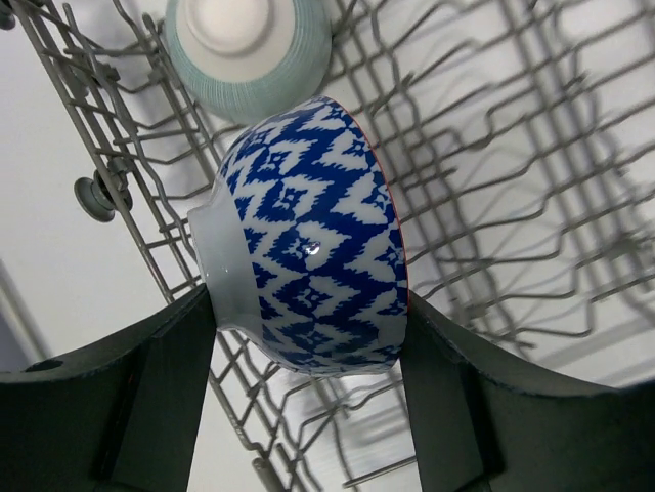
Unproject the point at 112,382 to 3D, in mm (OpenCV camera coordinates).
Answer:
(-39, 24, 72)

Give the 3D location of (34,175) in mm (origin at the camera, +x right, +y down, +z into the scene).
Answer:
(-232, -58, 315)

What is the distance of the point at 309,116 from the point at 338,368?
84 millimetres

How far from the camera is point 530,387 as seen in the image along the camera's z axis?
6.2cm

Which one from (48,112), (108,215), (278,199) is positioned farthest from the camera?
(48,112)

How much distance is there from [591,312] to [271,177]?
29.6 cm

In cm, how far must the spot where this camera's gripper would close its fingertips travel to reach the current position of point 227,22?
16.7

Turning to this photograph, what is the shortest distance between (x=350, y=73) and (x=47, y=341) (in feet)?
1.09

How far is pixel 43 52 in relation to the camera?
20.9 centimetres

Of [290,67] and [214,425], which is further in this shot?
[214,425]

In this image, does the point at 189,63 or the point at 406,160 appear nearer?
the point at 189,63

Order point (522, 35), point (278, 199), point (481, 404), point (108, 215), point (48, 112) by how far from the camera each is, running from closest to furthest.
point (481, 404) → point (278, 199) → point (108, 215) → point (522, 35) → point (48, 112)

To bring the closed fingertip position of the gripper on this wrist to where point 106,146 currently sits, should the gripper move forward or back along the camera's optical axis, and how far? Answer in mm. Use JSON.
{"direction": "forward", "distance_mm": 80}

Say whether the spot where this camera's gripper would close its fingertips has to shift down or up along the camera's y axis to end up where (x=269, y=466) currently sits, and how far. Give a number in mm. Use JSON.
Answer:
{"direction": "down", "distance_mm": 113}

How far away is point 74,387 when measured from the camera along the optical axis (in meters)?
0.06

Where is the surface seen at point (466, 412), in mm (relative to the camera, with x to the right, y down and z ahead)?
(27, 31, 75)

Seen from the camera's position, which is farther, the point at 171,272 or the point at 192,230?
the point at 171,272

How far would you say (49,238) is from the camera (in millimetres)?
322

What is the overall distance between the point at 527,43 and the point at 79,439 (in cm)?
33.5

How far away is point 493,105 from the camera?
28.9 centimetres

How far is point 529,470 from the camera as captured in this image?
0.190 ft

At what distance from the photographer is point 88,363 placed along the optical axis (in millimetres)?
78

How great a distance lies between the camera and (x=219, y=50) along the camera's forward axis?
0.22 meters

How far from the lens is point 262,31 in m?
0.22

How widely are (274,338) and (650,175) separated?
0.31m

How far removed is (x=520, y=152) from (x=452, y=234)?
0.08m

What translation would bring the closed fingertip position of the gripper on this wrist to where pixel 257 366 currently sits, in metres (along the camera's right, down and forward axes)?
(-0.050, 0.078, 0.177)
